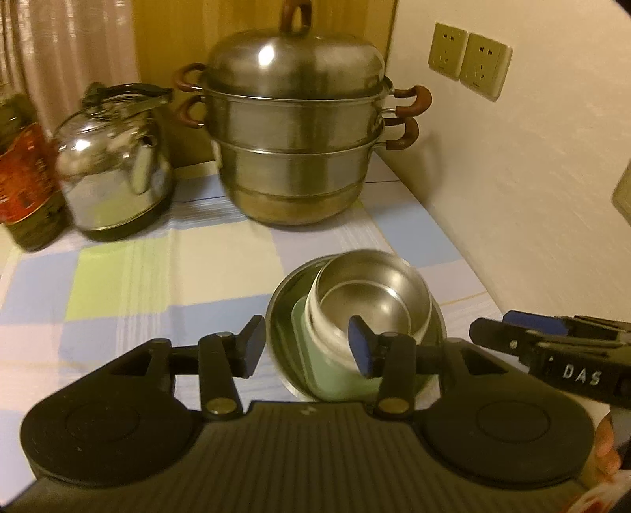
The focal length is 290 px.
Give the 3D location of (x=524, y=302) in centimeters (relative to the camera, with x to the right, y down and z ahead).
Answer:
(32.2, 7.7, 34.5)

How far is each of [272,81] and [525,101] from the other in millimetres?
334

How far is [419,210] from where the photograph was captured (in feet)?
1.721

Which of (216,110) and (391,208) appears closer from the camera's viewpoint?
(216,110)

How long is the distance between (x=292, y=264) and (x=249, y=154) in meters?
0.164

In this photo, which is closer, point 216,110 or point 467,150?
point 216,110

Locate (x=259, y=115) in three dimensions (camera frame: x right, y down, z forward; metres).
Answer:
(-0.059, -0.164, 0.328)

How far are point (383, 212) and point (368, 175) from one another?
0.118 metres

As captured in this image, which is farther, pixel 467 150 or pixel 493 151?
pixel 467 150

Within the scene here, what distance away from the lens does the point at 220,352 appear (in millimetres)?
87

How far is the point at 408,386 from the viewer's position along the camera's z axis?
2.65 inches

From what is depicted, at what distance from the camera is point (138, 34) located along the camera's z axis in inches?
13.39

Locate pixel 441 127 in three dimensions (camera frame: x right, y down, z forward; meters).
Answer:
(0.236, -0.217, 0.449)

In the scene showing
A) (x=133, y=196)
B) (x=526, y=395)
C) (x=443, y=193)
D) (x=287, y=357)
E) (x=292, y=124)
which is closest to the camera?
(x=526, y=395)

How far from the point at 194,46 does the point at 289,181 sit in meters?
0.321

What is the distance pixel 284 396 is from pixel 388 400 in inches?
10.25

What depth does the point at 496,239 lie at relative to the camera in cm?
38.8

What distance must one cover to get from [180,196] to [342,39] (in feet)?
1.242

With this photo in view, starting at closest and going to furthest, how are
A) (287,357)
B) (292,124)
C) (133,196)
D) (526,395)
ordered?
(526,395) → (287,357) → (292,124) → (133,196)

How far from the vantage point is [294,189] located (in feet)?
1.289

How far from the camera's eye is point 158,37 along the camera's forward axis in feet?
1.182

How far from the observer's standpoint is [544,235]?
0.299 meters

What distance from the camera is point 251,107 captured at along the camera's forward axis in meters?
0.323
